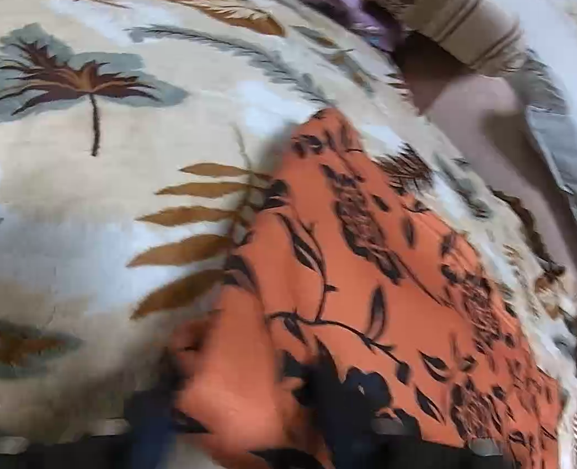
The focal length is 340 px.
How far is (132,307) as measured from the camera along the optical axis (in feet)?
0.400

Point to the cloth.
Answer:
[358, 293]

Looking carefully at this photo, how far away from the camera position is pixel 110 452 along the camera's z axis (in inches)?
2.29

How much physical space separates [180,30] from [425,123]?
1.334 ft

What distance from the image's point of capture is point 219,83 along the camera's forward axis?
0.821 ft

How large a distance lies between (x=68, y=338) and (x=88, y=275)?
0.092 feet

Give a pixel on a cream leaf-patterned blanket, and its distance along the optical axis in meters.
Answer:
[27,227], 0.110 meters

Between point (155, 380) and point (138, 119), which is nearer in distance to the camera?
point (155, 380)

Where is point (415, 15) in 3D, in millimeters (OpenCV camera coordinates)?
(197, -327, 400)

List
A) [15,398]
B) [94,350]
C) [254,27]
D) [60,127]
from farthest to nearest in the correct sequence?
[254,27]
[60,127]
[94,350]
[15,398]

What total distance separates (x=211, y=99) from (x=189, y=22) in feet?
0.466

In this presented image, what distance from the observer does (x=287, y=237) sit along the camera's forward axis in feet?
0.484

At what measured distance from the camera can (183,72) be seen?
0.235 metres

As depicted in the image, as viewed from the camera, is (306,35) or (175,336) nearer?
(175,336)

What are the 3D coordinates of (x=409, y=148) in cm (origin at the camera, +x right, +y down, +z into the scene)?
(15.8, -11.4, 41.3)

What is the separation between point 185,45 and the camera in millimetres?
261

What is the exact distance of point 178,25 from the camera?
10.93 inches

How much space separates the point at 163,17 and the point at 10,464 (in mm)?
365

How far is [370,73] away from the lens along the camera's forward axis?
0.482 meters

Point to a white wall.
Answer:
(572, 35)
